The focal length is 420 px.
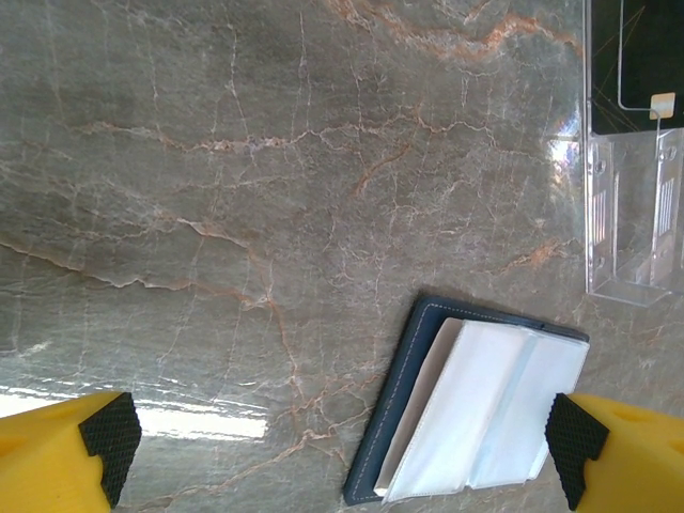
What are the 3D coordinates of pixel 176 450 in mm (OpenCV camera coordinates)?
(-56, 67, 145)

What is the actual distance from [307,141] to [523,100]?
4.28 inches

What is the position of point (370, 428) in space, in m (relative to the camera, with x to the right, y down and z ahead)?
(0.015, 0.077, 0.189)

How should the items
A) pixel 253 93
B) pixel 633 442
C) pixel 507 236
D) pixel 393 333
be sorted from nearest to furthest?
pixel 633 442 → pixel 253 93 → pixel 393 333 → pixel 507 236

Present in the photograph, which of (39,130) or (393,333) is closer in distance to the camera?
(39,130)

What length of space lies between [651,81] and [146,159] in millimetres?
214

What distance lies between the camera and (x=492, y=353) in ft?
0.67

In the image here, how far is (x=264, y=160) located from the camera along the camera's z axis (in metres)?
0.13

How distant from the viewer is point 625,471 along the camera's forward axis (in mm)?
70

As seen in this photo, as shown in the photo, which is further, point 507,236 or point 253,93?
point 507,236

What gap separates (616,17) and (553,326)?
0.16 meters

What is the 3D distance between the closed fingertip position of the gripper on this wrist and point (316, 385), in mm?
79

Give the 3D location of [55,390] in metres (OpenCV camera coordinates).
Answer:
(-0.081, 0.038, 0.120)

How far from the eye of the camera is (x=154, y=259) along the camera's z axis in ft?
0.41

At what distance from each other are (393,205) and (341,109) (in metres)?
0.04

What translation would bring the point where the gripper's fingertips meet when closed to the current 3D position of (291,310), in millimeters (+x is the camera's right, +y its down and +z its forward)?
(-18, -15, 60)

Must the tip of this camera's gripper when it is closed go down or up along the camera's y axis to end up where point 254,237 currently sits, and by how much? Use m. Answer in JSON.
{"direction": "up", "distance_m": 0.041}

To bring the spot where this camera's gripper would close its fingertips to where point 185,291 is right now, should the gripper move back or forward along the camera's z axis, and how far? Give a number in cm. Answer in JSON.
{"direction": "forward", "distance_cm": 3.8}

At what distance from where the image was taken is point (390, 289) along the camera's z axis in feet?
0.58

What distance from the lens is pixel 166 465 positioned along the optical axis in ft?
0.47

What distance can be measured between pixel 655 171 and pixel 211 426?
0.963ft

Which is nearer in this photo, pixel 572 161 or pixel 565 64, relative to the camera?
pixel 565 64

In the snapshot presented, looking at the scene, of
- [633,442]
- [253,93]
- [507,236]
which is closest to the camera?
[633,442]

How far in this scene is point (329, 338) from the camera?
167 millimetres

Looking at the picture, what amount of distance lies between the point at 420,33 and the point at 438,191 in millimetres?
60

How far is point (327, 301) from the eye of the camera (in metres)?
0.16

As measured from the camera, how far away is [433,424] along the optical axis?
19.9 centimetres
